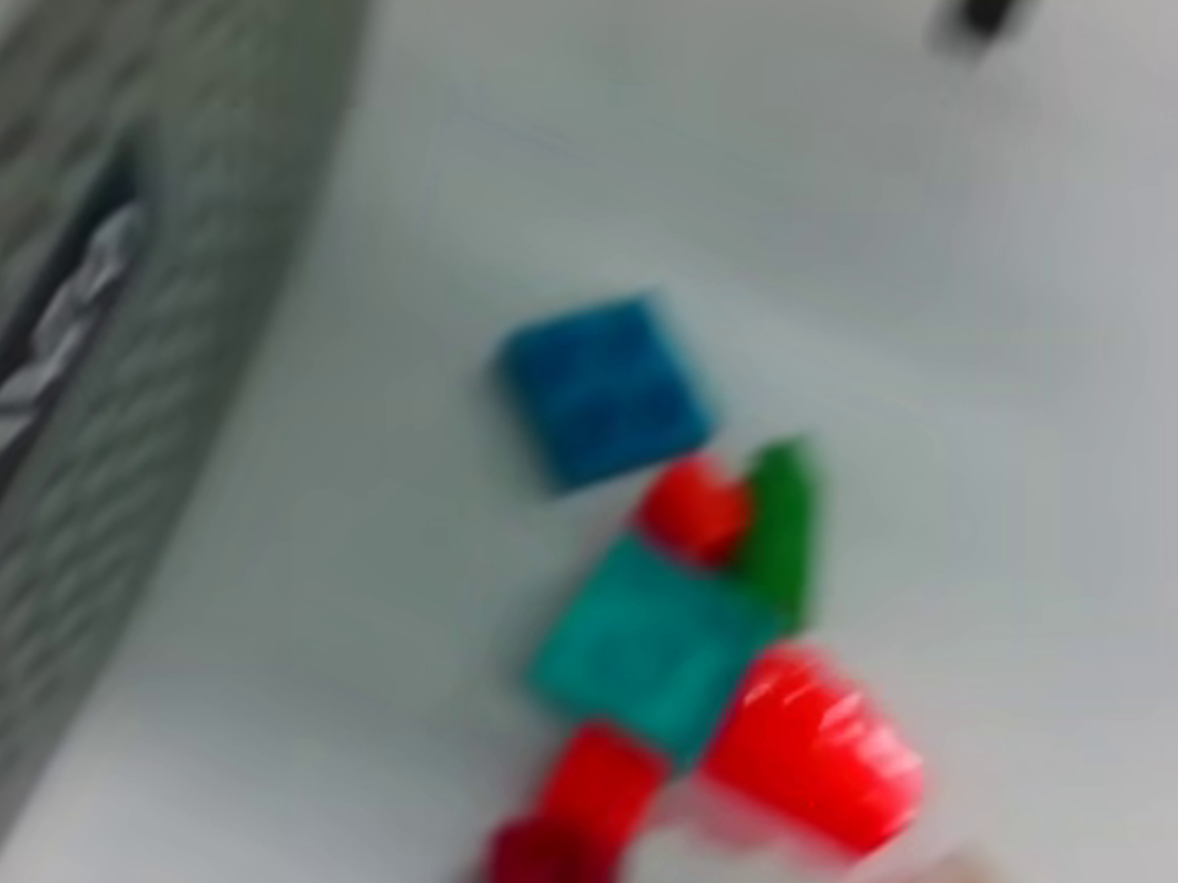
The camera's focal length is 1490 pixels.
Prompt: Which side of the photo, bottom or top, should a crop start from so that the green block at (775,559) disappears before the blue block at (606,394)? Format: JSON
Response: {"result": "bottom"}

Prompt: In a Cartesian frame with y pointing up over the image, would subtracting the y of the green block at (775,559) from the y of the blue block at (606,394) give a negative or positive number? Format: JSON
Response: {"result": "positive"}

